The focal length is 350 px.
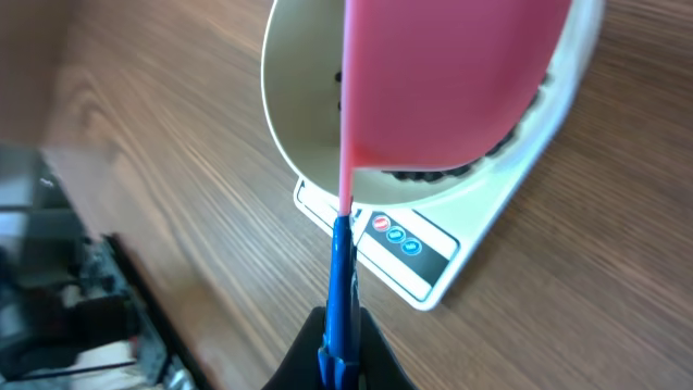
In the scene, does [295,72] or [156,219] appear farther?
[156,219]

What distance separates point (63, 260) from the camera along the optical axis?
236.5 centimetres

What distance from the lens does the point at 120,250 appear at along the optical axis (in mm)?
530

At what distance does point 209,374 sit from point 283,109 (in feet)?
1.155

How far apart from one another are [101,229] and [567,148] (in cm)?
66.0

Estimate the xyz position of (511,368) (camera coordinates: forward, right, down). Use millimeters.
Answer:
(230, 108, 114)

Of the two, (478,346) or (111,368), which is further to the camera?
(111,368)

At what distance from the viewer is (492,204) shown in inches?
8.52

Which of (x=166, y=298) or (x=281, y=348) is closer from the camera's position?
(x=281, y=348)

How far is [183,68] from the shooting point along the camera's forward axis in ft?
1.455

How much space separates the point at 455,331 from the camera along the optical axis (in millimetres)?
251

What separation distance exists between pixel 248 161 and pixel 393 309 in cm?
21.2

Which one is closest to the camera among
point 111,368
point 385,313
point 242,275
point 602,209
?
point 602,209

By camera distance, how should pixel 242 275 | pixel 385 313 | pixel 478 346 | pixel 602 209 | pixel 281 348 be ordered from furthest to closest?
pixel 242 275 → pixel 281 348 → pixel 385 313 → pixel 478 346 → pixel 602 209

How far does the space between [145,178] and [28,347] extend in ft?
0.765

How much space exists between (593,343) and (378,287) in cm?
14.4

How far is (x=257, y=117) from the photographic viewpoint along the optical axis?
0.366m

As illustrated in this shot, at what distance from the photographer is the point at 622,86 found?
0.199m

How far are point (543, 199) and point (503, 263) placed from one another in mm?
49

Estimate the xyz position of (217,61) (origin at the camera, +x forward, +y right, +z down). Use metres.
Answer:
(0.405, -0.150, -0.155)

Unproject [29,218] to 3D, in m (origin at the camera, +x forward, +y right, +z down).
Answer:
(2.075, -1.901, 0.144)

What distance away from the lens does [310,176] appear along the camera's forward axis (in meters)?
0.196

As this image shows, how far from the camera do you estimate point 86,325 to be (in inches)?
16.35
